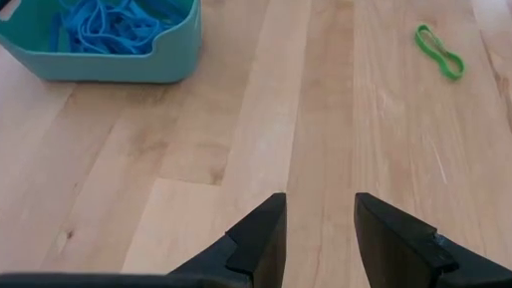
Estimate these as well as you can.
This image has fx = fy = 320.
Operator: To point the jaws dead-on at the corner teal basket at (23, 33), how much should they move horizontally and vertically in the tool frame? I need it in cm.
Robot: Move 23.2 centimetres left and 6.1 centimetres up.
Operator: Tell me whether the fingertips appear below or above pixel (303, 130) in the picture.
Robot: In the picture, the fingertips are below pixel (303, 130).
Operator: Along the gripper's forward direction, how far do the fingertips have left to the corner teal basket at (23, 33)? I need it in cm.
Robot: 18.4 centimetres along the approach axis.
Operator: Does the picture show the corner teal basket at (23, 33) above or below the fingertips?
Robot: The corner teal basket at (23, 33) appears above the fingertips in the picture.
